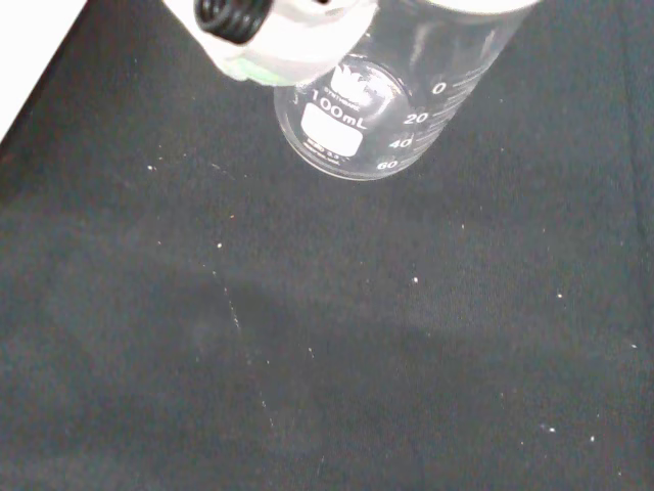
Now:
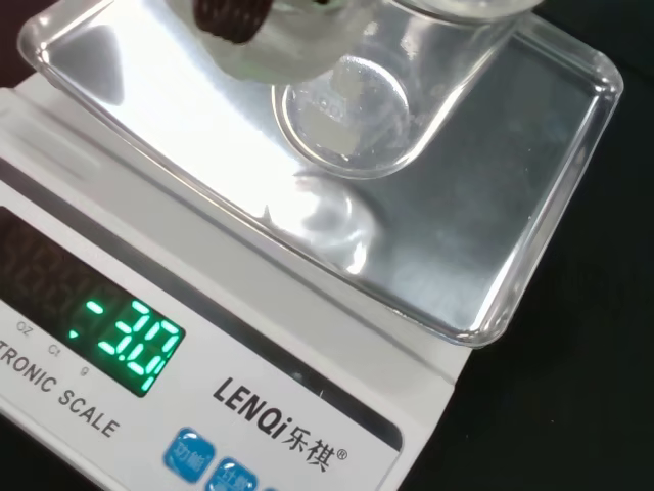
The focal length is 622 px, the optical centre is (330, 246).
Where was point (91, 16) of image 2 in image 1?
out of view
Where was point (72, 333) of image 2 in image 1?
out of view
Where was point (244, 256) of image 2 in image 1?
out of view
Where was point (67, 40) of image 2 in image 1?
out of view
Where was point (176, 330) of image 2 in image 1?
out of view
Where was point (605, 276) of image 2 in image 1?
out of view
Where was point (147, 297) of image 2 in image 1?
out of view
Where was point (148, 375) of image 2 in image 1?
out of view
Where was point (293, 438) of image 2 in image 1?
out of view
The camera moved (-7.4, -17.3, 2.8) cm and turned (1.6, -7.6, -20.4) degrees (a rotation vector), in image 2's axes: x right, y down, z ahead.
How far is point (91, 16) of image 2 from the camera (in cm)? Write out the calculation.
In image 1: out of view, so can't triangulate
Depth ≈ 22.2 cm
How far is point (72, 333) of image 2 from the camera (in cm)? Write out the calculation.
In image 1: out of view, so can't triangulate
Depth ≈ 20.4 cm
